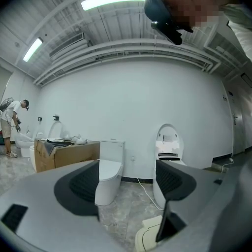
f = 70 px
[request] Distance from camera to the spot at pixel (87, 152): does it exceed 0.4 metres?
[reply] yes
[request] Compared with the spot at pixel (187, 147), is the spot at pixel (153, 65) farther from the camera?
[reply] yes
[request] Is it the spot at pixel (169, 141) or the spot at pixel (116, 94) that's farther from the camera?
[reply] the spot at pixel (116, 94)
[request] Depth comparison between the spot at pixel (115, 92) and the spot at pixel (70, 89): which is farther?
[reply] the spot at pixel (70, 89)
